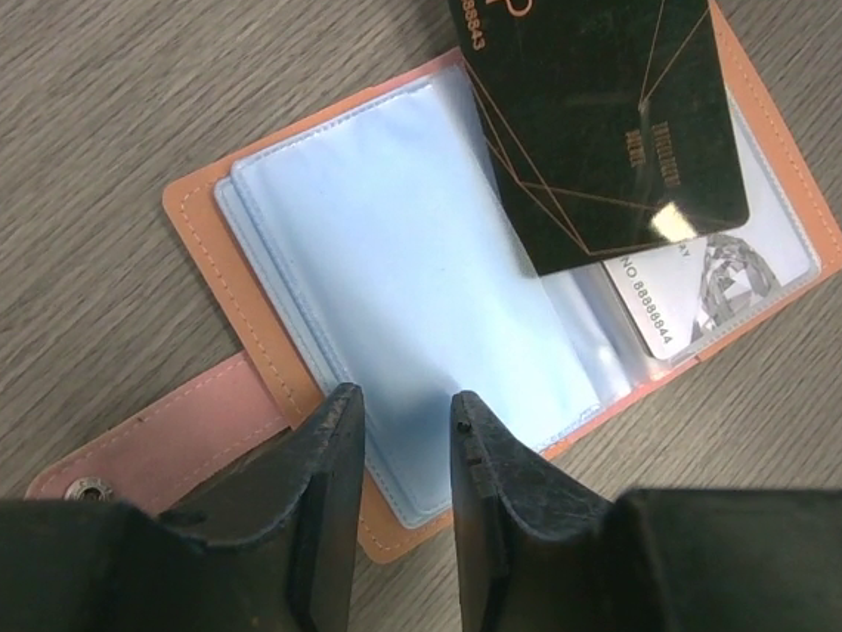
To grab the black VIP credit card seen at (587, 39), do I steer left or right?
Right.
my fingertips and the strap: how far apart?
~6.1 cm.
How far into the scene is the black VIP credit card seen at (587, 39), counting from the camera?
~14.2 cm.
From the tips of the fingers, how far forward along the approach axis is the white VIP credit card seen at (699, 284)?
~3.1 cm.
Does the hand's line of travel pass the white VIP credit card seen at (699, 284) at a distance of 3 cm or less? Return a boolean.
False
